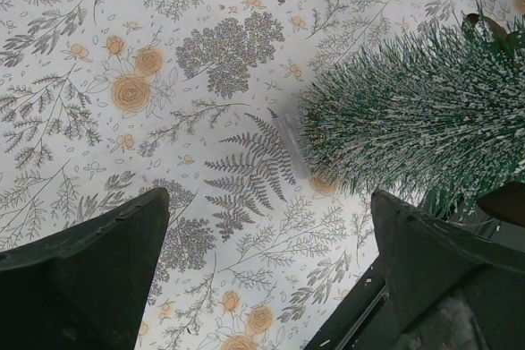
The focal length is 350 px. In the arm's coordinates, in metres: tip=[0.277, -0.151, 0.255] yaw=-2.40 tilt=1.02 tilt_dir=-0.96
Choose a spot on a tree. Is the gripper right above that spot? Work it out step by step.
Tree: pixel (444, 114)
Going straight down, the gripper lands at: (223, 200)
Offset right in the picture ~ 0.092 m
Offset up in the picture ~ 0.043 m
Picture right, in the arm's axes = (cos(yaw), sin(yaw)) = (cos(-2.40), sin(-2.40)) = (-0.737, -0.675)
Picture up, in the arm's axes = (-sin(yaw), cos(yaw)) = (0.675, -0.737)
Move = offset right * picture right + offset up * picture up = 0.092 * (-0.737, -0.675) + 0.043 * (0.675, -0.737) = (-0.039, -0.094) m
New position = tip + move = (0.277, -0.151) + (-0.039, -0.094) = (0.238, -0.245) m
Distance to move = sqrt((-0.039)**2 + (-0.094)**2) = 0.102 m
Lined up (within 0.02 m)? 0.102 >= 0.02, so no
